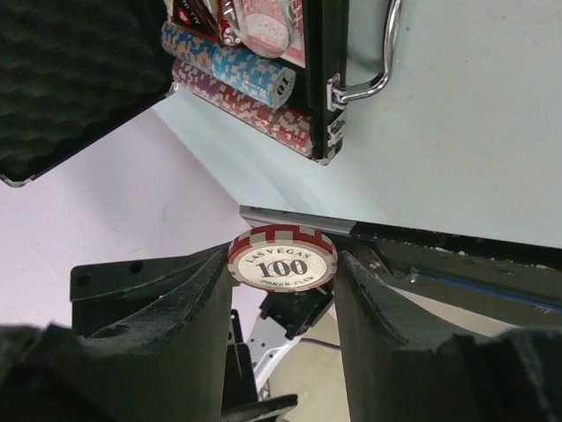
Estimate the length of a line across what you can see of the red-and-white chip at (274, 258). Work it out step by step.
Actual size ≈ 3.8 cm
Edge pixels: (228, 258), (337, 258)
Size in pixels = 337 − 228 = 109 px
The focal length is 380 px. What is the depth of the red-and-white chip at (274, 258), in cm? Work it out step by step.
Distance = focal length × actual size ÷ size in pixels = 380 × 3.8 ÷ 109 = 13.2 cm
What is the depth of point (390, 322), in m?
0.08
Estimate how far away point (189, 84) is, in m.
0.40
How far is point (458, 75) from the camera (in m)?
0.24
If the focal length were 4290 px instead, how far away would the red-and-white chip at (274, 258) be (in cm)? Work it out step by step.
Distance = focal length × actual size ÷ size in pixels = 4290 × 3.8 ÷ 109 = 149.6 cm
